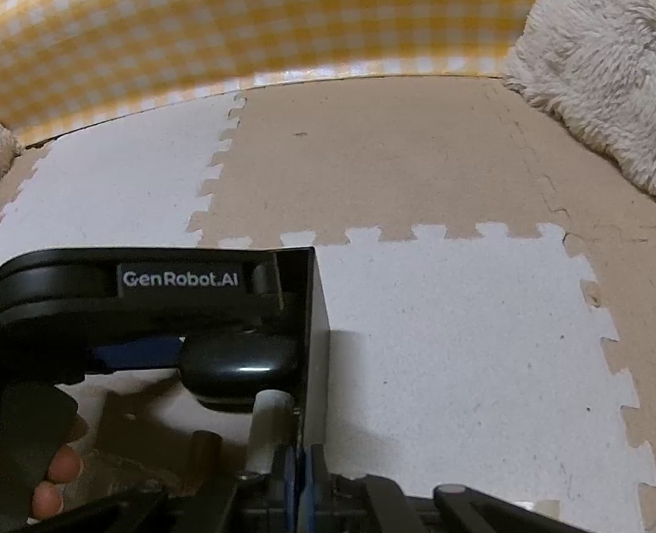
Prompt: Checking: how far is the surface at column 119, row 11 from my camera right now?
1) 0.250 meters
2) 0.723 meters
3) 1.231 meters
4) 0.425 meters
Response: 4

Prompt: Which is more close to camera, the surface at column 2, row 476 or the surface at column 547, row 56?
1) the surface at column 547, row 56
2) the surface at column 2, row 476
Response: 2

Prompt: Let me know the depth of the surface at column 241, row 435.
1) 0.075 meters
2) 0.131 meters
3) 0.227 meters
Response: 3

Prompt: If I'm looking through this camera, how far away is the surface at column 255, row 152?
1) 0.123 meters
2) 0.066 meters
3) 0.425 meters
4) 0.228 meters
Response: 3

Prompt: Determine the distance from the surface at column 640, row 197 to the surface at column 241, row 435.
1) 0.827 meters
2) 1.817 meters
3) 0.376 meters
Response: 3

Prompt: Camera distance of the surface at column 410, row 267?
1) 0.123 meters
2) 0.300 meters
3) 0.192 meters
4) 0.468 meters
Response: 2

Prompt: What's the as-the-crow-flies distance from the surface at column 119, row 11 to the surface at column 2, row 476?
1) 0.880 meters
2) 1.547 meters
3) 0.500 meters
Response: 3

